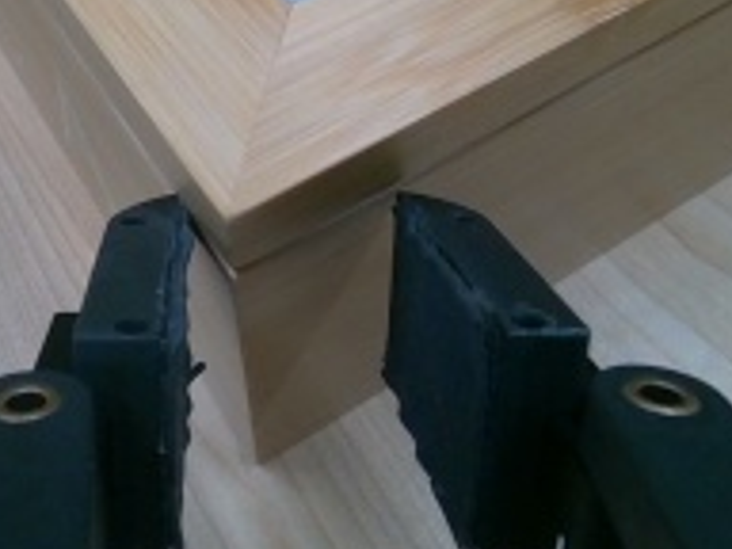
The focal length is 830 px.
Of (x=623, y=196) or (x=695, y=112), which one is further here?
(x=623, y=196)

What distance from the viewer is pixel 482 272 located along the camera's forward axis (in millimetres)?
79

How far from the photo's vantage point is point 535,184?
0.378 ft

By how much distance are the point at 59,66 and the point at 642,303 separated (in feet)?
0.42

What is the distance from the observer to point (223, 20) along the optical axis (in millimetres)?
100

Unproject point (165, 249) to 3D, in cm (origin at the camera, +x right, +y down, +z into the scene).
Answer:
(-1.9, -0.2, 7.9)

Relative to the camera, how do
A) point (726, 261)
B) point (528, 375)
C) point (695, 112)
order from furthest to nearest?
point (726, 261) → point (695, 112) → point (528, 375)

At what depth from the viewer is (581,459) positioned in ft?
0.25

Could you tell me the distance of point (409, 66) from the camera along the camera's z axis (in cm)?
9.8

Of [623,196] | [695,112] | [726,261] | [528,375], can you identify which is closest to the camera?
[528,375]

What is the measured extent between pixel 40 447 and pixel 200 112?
4.3 centimetres

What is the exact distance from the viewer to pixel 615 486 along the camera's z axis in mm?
69

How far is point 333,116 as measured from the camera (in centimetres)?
9.4

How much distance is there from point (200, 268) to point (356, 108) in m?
0.03

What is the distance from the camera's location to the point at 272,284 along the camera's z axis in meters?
0.09

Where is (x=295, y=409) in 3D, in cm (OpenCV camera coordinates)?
(-1.3, 2.3, 14.5)

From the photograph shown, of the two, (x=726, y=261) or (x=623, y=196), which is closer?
(x=623, y=196)

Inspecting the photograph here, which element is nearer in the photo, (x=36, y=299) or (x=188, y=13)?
(x=188, y=13)

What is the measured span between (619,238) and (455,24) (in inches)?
3.84

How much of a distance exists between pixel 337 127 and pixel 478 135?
15 millimetres

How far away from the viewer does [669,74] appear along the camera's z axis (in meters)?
0.11

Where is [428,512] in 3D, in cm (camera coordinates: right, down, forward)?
(1.1, 4.3, 16.0)
